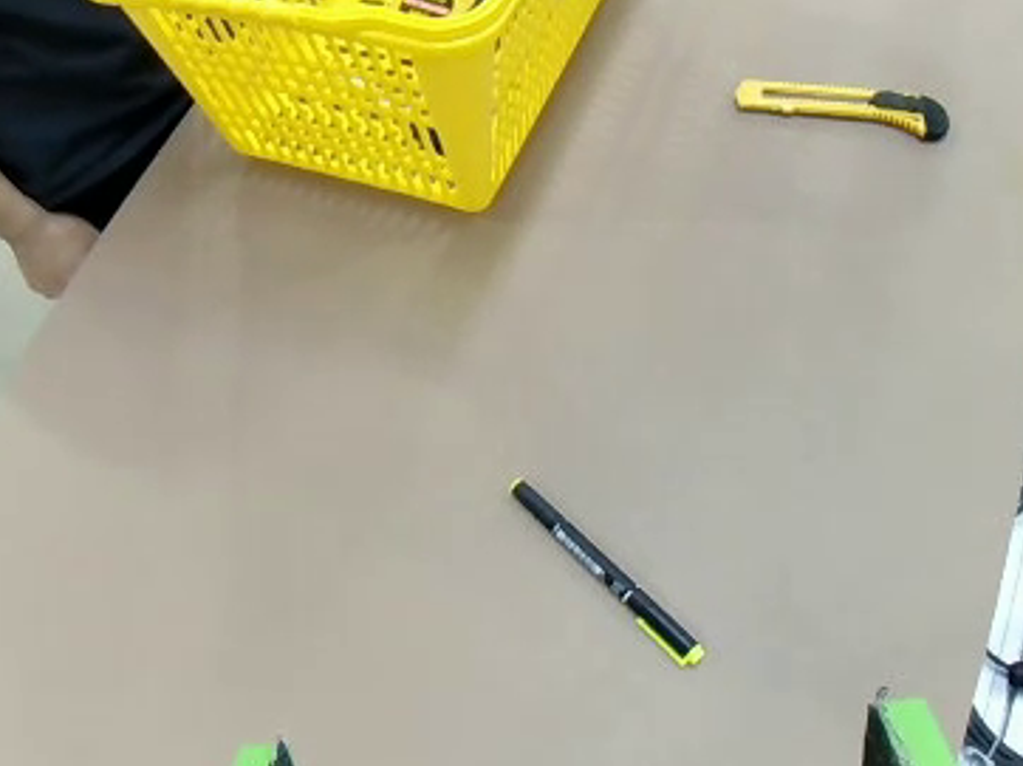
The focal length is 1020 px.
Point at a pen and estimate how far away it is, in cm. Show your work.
Location: (654, 620)
Opposite edges: (516, 481), (696, 661)
Apparent span = √((696 − 516)² + (661 − 481)²) = 255 px
Physical span ≈ 13.3 cm
Distance = focal length × physical span / apparent span = 1020 × 13.3 / 255 = 53.2 cm
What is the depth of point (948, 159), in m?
0.621
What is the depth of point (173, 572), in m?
0.538
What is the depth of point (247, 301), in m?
0.611
